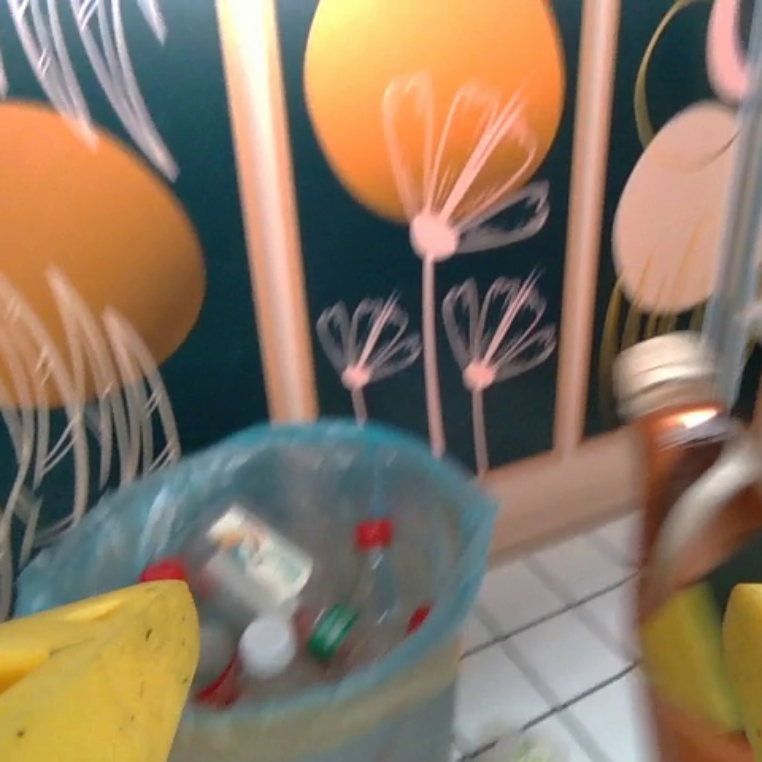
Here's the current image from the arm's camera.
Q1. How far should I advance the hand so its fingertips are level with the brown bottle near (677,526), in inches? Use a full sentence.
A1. In the pointing direction, the distance still to close between the jaws and the brown bottle near (677,526) is 3.4 inches.

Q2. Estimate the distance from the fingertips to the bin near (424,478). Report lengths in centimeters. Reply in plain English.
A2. Straight-line range from the fingertips to the bin near (424,478): 36.4 centimeters.

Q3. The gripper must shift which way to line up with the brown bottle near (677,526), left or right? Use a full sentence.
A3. Relative to the end effector, the brown bottle near (677,526) falls on the right.

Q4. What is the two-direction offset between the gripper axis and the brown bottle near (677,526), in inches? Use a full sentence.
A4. In the gripper's frame, pointing the fingers straight at the brown bottle near (677,526) calls for a shift of 2.7 inches right and 2.1 inches down.

